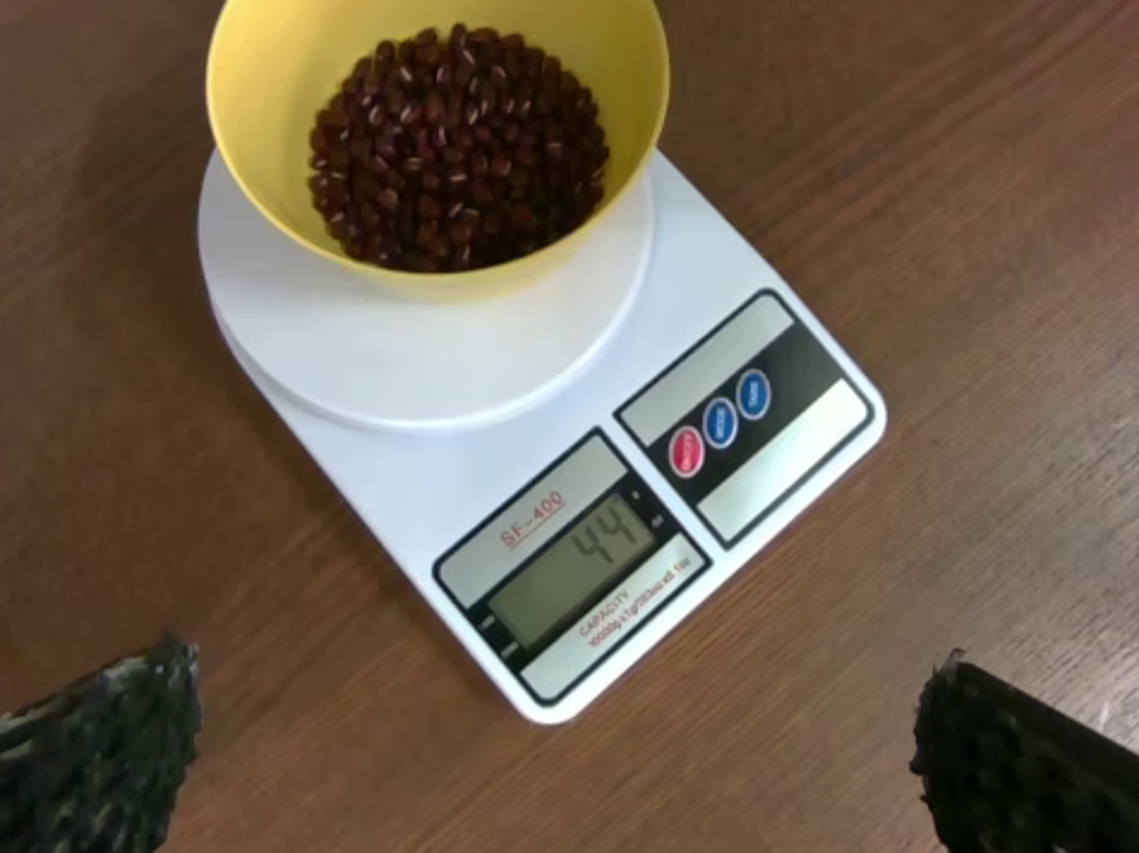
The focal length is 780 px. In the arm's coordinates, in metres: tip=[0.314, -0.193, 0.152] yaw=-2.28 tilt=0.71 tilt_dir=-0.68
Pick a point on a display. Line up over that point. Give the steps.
Display: pixel (583, 561)
Where the gripper would land: (577, 654)
Error right in the picture ≈ 0.001 m
Error up in the picture ≈ 0.028 m
Picture right, in the arm's axes = (cos(yaw), sin(yaw)) = (cos(-2.28), sin(-2.28)) = (-0.651, -0.759)
Picture up, in the arm's axes = (-sin(yaw), cos(yaw)) = (0.759, -0.651)
Move = error right × picture right + error up × picture up = 0.001 × (-0.651, -0.759) + 0.028 × (0.759, -0.651) = (0.021, -0.019) m
New position = tip + move = (0.314, -0.193) + (0.021, -0.019) = (0.335, -0.212) m
Length of the move = √(0.021² + (-0.019)²) = 0.028 m
Lined up to begin with (within 0.02 m)? 0.028 ≥ 0.02, so no
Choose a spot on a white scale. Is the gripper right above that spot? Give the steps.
White scale: pixel (574, 434)
Where the gripper would land: (577, 654)
Error right in the picture ≈ -0.001 m
Error up in the picture ≈ 0.066 m
Picture right, in the arm's axes = (cos(yaw), sin(yaw)) = (cos(-2.28), sin(-2.28)) = (-0.651, -0.759)
Picture up, in the arm's axes = (-sin(yaw), cos(yaw)) = (0.759, -0.651)
Move = error right × picture right + error up × picture up = -0.001 × (-0.651, -0.759) + 0.066 × (0.759, -0.651) = (0.051, -0.042) m
New position = tip + move = (0.314, -0.193) + (0.051, -0.042) = (0.365, -0.235) m
Length of the move = √(0.051² + (-0.042)²) = 0.066 m
Lined up (within 0.02 m)? 0.066 ≥ 0.02, so no
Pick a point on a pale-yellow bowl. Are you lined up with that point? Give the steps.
Pale-yellow bowl: pixel (291, 34)
Where the gripper would land: (577, 654)
Error right in the picture ≈ -0.082 m
Error up in the picture ≈ 0.169 m
Picture right, in the arm's axes = (cos(yaw), sin(yaw)) = (cos(-2.28), sin(-2.28)) = (-0.651, -0.759)
Picture up, in the arm's axes = (-sin(yaw), cos(yaw)) = (0.759, -0.651)
Move = error right × picture right + error up × picture up = -0.082 × (-0.651, -0.759) + 0.169 × (0.759, -0.651) = (0.182, -0.048) m
New position = tip + move = (0.314, -0.193) + (0.182, -0.048) = (0.496, -0.241) m
Length of the move = √(0.182² + (-0.048)²) = 0.188 m
Lined up (within 0.02 m)? 0.188 ≥ 0.02, so no
